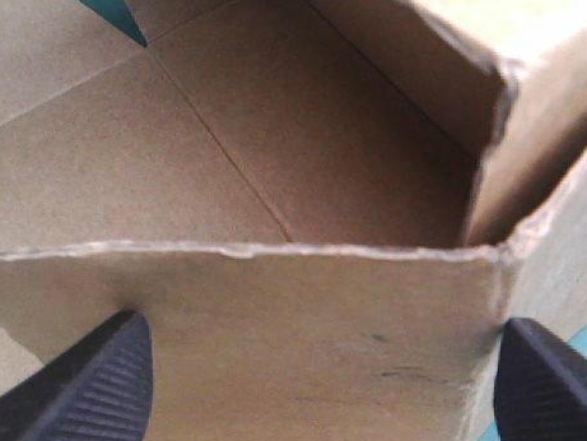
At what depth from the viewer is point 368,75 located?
0.342 metres

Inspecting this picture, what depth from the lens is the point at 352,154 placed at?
1.043 ft

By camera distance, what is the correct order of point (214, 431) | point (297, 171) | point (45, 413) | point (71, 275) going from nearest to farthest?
1. point (45, 413)
2. point (71, 275)
3. point (214, 431)
4. point (297, 171)

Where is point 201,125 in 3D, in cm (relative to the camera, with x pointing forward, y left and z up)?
(34.8, 5.1, 5.3)

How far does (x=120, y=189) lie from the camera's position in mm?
336

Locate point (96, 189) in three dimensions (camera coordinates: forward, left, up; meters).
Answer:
(0.340, 0.105, 0.017)

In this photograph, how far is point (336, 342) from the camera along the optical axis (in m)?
0.129

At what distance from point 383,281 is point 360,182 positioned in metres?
0.206

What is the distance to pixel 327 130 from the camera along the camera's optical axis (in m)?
0.328

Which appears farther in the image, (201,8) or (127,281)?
(201,8)

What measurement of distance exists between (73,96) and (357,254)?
0.322 metres

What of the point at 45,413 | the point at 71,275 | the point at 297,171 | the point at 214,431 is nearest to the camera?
the point at 45,413

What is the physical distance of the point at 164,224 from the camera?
0.320 metres

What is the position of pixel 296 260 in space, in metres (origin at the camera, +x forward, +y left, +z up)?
(0.102, 0.000, -0.006)

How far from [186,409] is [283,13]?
26.7cm

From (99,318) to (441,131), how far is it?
230 millimetres

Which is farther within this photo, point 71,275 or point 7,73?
point 7,73

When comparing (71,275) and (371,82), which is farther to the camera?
(371,82)

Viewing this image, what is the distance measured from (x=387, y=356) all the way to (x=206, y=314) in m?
0.040

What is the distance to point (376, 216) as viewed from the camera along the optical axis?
0.979ft

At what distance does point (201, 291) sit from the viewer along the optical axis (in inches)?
4.48

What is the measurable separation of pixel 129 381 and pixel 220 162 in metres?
0.229

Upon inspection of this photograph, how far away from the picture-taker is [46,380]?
0.093m
